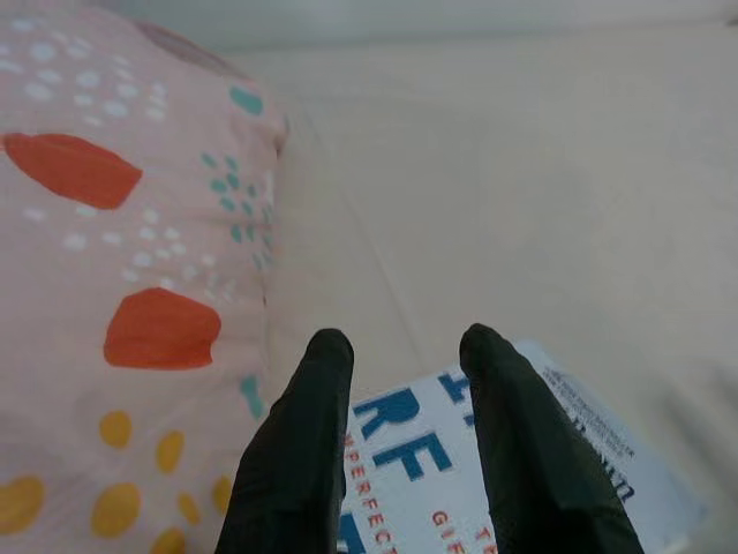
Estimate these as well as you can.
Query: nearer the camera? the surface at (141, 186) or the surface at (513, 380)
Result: surface at (513, 380)
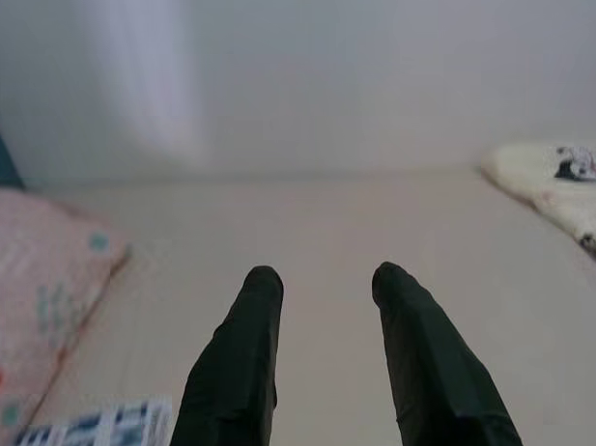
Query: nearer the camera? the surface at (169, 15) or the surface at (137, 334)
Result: surface at (137, 334)
